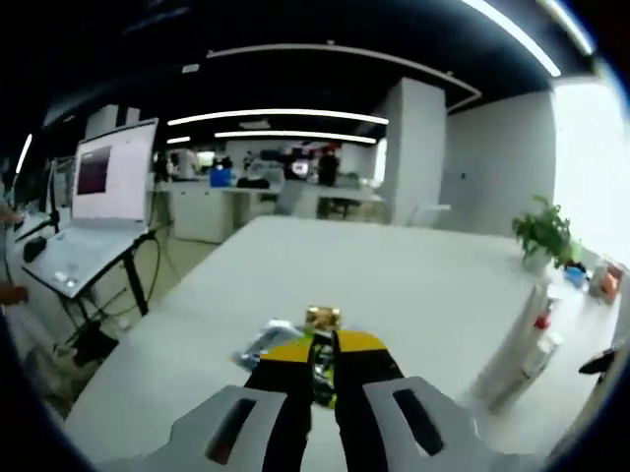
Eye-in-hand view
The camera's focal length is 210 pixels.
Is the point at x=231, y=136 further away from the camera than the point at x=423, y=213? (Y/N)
Y.
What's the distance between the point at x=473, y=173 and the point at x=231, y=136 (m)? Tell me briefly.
~5.28 meters
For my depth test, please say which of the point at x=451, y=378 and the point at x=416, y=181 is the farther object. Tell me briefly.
The farther one is the point at x=416, y=181.
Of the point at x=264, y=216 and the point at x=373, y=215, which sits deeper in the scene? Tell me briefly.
Probably the point at x=373, y=215.
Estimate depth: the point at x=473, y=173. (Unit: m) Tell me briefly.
2.53 meters.
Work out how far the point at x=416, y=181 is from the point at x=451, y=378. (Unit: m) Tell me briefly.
About 2.88 meters.
